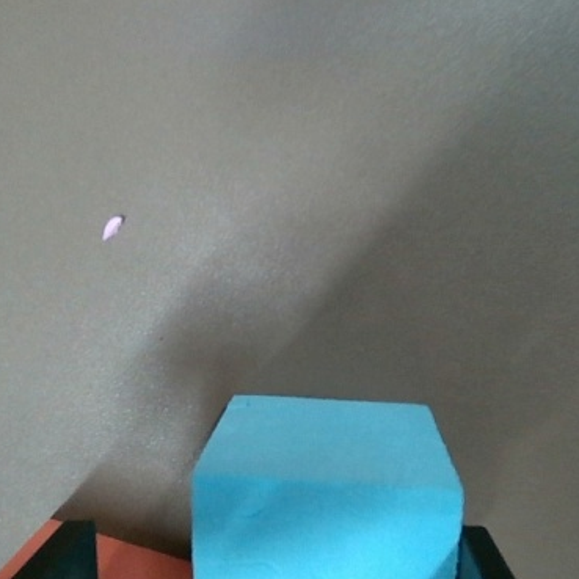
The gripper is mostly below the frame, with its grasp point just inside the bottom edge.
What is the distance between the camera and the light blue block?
0.14 m

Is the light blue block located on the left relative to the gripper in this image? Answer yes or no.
no

